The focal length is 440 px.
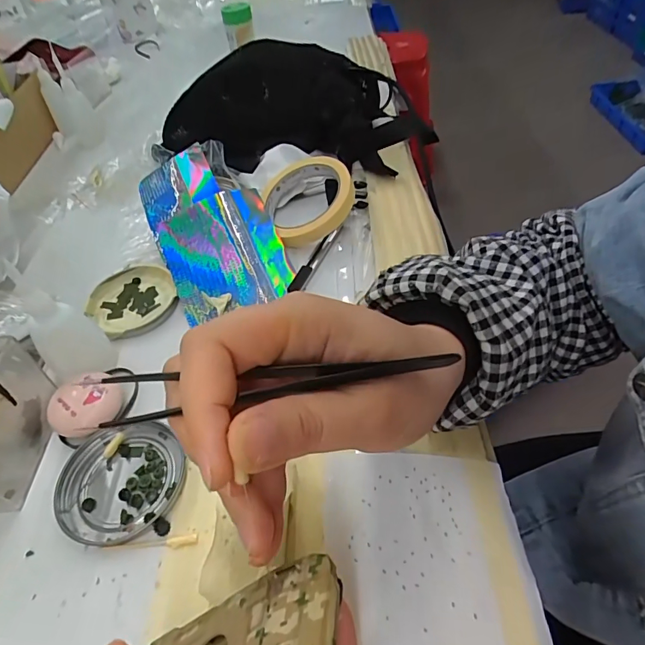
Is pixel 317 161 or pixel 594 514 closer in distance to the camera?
pixel 594 514

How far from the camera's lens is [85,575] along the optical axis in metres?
0.246

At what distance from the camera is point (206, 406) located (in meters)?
0.127

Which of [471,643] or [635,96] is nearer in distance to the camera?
[471,643]

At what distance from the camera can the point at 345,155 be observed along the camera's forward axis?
50.1cm

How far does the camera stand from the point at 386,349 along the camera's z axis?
0.160m

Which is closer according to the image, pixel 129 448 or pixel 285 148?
pixel 129 448

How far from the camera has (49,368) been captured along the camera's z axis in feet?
1.043

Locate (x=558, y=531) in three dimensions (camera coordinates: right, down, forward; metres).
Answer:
(0.208, 0.184, 0.396)

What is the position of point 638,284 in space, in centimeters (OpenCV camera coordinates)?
(18.2, -2.2, 26.0)

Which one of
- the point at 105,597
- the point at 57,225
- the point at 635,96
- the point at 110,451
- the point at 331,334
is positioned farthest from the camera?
the point at 635,96

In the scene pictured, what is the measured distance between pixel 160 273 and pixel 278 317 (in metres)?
0.291

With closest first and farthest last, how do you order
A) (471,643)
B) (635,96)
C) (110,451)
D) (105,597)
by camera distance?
(471,643) → (105,597) → (110,451) → (635,96)

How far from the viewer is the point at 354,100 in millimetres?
520

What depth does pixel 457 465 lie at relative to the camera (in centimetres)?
26.9

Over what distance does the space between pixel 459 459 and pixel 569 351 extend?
112mm

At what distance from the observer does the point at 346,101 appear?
1.699 feet

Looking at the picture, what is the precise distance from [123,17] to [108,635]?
3.558ft

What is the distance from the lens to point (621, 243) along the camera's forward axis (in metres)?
0.263

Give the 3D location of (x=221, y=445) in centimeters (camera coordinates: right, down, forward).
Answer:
(-2.9, 3.5, 12.5)

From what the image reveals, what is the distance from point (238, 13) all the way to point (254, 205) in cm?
50.6

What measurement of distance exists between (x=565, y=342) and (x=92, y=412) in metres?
0.326

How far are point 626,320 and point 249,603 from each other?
262 mm
